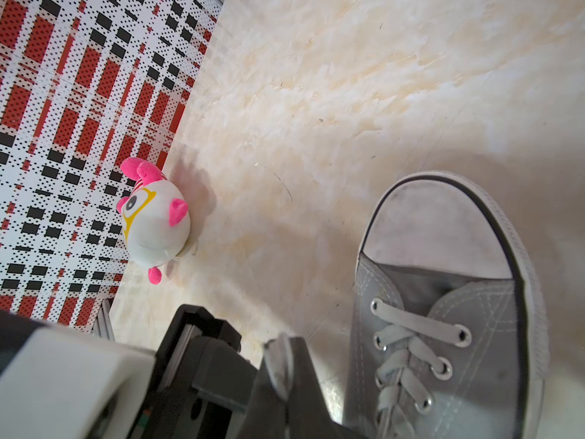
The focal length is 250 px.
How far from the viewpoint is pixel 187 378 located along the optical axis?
0.111 m

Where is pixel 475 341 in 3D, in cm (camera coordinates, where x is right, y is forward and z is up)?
(8.2, 11.6, -5.1)

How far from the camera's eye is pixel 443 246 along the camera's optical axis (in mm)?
128

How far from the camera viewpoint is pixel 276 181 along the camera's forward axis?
0.281m

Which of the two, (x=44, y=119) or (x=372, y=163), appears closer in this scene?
(x=372, y=163)

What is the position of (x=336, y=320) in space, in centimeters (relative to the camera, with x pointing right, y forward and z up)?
(3.4, 19.8, -7.4)

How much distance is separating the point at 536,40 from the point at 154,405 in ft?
0.914

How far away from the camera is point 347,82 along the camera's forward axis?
246 mm

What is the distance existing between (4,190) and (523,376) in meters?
0.711

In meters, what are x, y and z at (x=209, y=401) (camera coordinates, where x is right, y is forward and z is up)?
(-0.040, 0.118, -0.081)

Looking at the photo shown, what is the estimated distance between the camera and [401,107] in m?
0.203

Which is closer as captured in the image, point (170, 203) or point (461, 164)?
point (461, 164)

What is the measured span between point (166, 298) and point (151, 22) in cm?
52.8

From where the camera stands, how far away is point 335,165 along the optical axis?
23.2 centimetres

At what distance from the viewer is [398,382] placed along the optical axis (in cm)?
12.4

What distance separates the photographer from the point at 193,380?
10.9 cm

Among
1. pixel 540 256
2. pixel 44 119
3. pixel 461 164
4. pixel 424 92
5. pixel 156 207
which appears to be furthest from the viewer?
pixel 44 119

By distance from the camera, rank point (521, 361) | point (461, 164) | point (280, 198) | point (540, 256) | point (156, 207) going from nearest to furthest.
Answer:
point (521, 361) → point (540, 256) → point (461, 164) → point (280, 198) → point (156, 207)

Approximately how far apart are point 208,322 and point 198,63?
24.98 inches

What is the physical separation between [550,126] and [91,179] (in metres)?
0.688

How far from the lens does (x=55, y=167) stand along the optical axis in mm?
471

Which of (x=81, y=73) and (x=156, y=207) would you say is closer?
(x=156, y=207)

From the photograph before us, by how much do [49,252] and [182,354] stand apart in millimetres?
597
